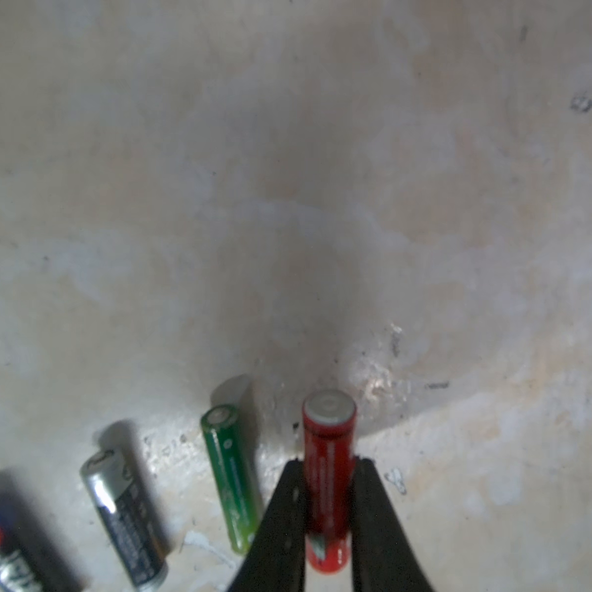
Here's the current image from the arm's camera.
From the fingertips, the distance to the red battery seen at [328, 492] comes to 15 millimeters.
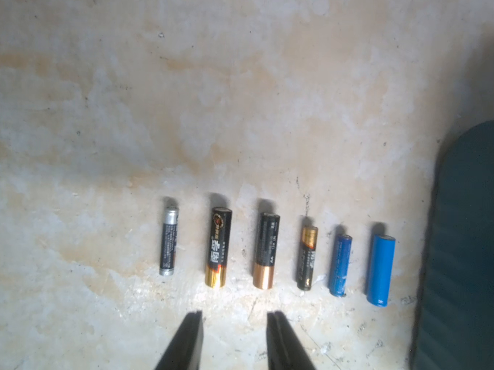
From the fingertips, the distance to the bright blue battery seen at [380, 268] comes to 129 millimeters.
